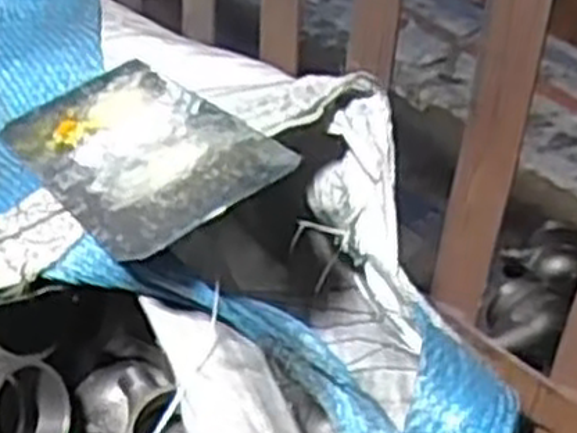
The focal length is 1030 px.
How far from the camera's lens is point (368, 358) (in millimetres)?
773

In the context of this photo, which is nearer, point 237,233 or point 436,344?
point 436,344

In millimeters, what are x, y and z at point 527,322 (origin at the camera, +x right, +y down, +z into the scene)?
(263, 117, 1141)

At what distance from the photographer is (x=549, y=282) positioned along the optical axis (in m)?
1.19

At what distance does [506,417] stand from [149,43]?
36.9 centimetres

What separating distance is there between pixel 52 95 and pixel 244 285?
209 millimetres

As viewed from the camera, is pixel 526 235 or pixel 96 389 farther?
pixel 526 235

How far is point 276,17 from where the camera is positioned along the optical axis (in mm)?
714

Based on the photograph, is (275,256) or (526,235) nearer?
(275,256)

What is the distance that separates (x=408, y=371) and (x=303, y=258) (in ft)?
0.44

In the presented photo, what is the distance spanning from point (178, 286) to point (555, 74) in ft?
3.85

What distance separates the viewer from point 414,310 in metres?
0.60

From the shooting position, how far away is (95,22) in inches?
30.14

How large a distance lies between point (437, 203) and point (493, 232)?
721 mm

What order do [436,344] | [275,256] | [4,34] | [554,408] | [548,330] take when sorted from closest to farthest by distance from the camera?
[436,344] < [554,408] < [4,34] < [275,256] < [548,330]

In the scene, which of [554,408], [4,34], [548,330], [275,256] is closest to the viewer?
[554,408]

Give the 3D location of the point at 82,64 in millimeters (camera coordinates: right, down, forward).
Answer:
(-147, -108, 731)

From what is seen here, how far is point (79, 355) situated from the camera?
2.608ft

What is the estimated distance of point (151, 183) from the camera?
23.09 inches

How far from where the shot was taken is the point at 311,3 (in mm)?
1750

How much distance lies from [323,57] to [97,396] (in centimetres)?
95.6

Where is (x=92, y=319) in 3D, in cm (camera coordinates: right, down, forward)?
(-14.9, 7.8, 77.1)

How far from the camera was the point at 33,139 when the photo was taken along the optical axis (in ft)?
2.21
